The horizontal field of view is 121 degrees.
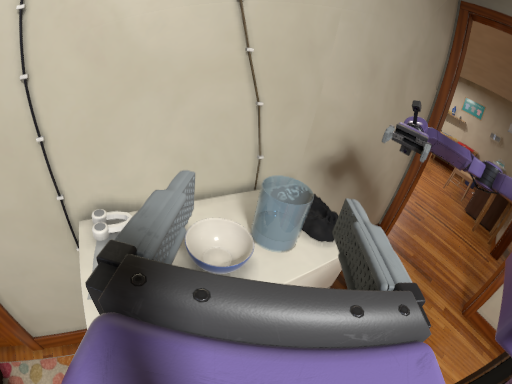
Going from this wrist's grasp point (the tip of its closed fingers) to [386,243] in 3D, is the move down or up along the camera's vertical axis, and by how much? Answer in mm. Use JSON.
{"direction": "down", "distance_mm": 18}

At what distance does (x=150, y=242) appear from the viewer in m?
0.085

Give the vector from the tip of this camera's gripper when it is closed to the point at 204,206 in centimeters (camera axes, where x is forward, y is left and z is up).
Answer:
(55.1, 16.0, -3.5)

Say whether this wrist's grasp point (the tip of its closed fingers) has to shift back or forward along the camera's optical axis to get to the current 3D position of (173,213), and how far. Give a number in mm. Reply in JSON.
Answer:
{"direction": "back", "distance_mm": 48}

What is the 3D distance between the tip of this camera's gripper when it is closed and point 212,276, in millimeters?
93

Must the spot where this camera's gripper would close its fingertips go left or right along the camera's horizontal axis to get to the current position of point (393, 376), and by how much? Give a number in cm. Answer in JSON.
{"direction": "right", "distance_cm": 2.5}

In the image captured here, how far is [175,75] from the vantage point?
501 millimetres

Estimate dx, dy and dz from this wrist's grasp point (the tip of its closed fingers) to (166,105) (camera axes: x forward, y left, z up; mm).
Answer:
(379, 223, 216)

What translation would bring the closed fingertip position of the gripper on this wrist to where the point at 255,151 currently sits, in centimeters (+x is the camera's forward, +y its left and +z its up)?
(61.2, 1.0, 13.7)

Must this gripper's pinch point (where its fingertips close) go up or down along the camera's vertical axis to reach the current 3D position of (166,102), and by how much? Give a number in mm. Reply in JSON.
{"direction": "up", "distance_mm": 222}

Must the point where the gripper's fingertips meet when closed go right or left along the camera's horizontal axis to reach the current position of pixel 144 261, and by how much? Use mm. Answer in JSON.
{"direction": "left", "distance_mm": 40}

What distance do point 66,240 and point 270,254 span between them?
0.591 metres

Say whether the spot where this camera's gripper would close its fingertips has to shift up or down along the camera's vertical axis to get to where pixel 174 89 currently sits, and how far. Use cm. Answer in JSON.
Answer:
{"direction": "up", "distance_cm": 25.1}

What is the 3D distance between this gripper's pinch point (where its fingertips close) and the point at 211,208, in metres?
0.569

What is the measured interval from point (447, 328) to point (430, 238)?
3.824ft

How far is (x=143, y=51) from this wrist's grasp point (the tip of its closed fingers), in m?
0.488

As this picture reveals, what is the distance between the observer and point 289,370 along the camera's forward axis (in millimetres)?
42

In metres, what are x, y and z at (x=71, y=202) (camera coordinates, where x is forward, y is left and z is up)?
(0.510, 0.485, -0.028)

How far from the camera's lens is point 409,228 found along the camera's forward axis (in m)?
2.183

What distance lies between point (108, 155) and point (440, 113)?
192.1 cm
